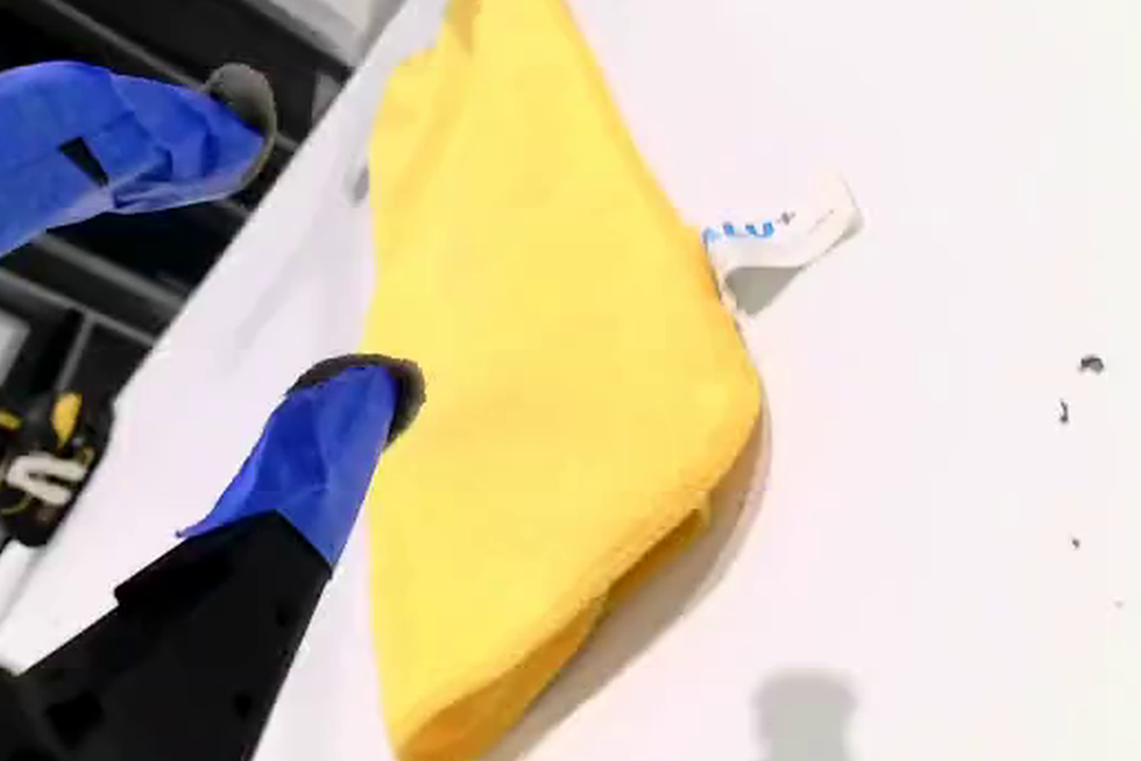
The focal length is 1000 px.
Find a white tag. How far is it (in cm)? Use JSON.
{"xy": [746, 246], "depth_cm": 21.5}
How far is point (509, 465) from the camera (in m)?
0.228
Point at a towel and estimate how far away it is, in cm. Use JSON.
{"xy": [545, 284], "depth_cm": 25.3}
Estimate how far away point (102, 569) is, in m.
0.509
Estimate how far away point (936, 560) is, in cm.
15.0
